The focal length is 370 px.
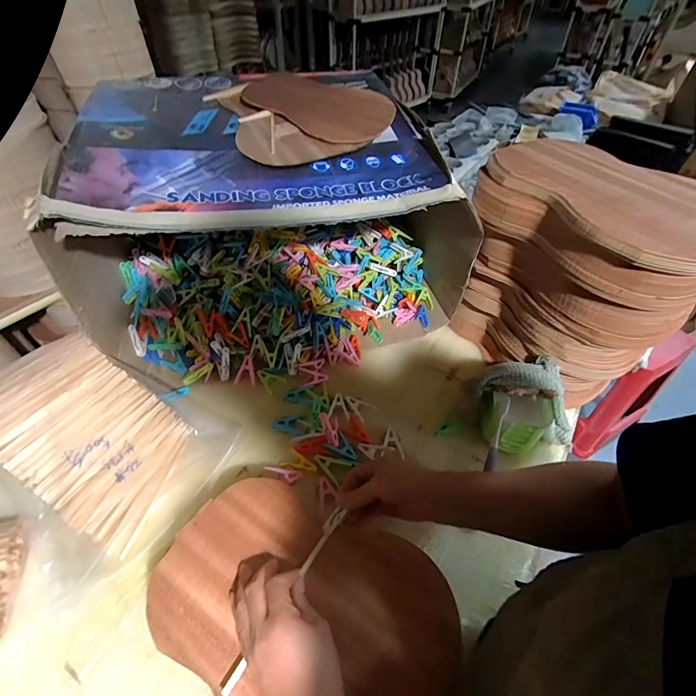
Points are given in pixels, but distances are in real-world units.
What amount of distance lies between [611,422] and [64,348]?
1.603m

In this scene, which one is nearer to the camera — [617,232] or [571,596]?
[571,596]

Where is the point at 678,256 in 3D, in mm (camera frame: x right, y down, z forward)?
(345, -95, 387)

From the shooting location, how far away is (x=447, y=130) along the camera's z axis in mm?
1432

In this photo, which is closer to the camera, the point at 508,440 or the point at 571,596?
the point at 571,596

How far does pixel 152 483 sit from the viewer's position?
1.688 feet

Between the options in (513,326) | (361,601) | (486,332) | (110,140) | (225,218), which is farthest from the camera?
(486,332)

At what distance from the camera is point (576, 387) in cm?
61.8

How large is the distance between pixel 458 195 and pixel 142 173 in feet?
1.404

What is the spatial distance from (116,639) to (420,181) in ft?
2.277

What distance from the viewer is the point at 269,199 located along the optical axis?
50.1 centimetres

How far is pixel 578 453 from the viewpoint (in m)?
1.446

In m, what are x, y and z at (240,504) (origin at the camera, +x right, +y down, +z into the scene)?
(-0.134, 0.195, 0.463)

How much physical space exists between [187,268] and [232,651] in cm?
57.2

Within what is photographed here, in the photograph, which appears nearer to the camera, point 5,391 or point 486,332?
point 5,391

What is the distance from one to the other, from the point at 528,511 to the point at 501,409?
6.44 inches

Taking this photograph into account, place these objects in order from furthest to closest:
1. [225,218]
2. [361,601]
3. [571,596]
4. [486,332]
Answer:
[486,332] → [225,218] → [361,601] → [571,596]

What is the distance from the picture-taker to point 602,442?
140.7cm

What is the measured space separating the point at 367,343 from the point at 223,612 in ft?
1.556

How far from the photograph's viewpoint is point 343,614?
1.277 feet

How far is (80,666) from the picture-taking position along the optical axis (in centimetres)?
40.6

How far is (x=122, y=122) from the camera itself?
0.566 metres

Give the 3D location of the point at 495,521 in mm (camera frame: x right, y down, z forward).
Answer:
(158, 186, 399)
